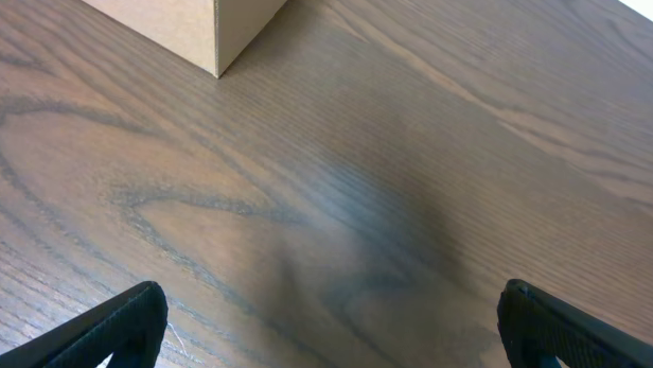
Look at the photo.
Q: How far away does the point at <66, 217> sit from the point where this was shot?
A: Around 19.4 centimeters.
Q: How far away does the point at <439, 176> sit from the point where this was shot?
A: Around 27.3 centimeters.
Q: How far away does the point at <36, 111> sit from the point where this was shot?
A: Around 21.3 centimeters.
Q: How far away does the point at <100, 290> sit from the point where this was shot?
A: Around 18.5 centimeters.
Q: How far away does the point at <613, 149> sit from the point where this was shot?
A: Around 34.3 centimeters.
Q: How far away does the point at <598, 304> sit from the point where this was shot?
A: Around 26.5 centimeters.
